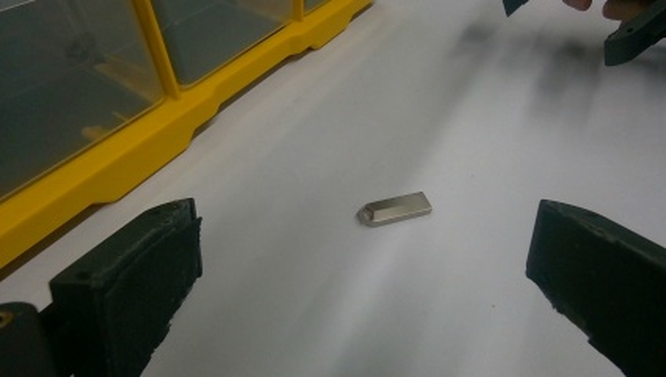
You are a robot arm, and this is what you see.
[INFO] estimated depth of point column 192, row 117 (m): 0.190
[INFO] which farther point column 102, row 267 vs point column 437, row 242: point column 437, row 242
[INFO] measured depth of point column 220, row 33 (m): 0.197
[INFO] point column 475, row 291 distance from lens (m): 0.158
